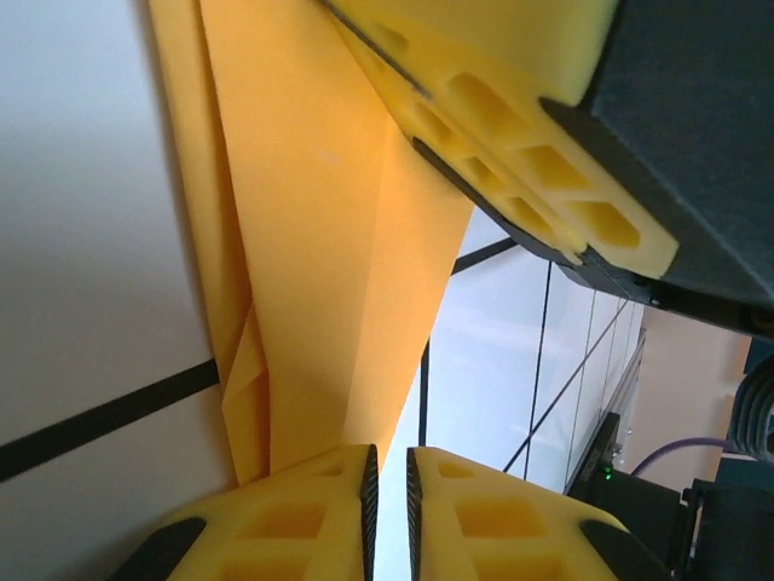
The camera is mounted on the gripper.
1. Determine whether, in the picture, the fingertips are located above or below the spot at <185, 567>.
above
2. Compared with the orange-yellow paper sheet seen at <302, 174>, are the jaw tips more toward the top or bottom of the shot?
bottom
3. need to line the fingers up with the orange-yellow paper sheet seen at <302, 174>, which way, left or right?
left
